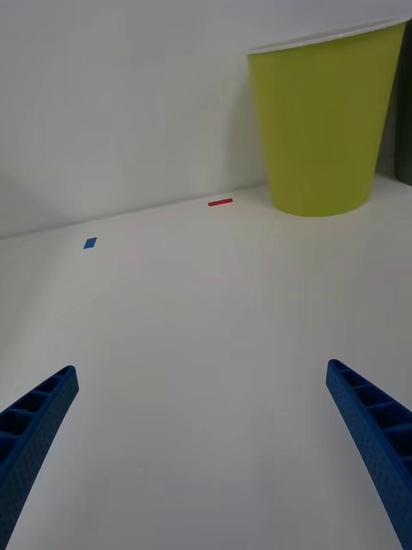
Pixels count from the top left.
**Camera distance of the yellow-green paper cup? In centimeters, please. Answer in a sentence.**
The yellow-green paper cup appears at a camera distance of 41.6 centimetres.

